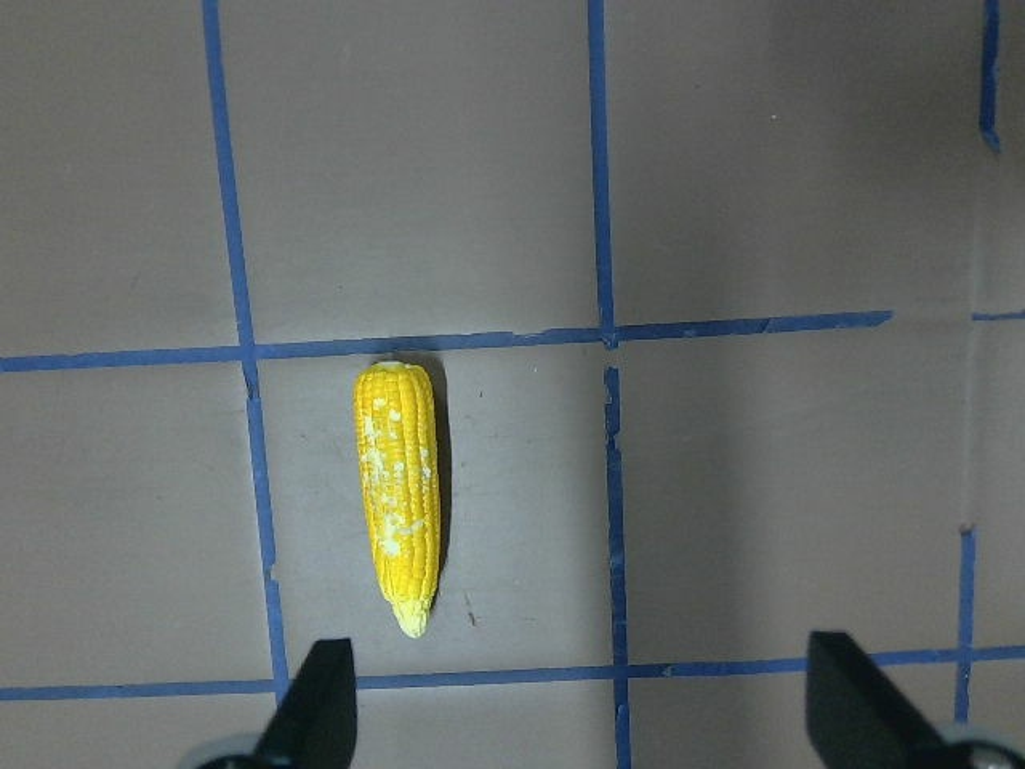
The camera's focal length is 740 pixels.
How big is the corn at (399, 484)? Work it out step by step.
Physical size ≈ 18.0 cm
Edges: (391, 362), (409, 635)
Size in pixels = √((409 − 391)² + (635 − 362)²) = 274 px
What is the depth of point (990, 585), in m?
0.505
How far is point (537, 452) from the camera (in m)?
0.494
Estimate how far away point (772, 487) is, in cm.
49.6
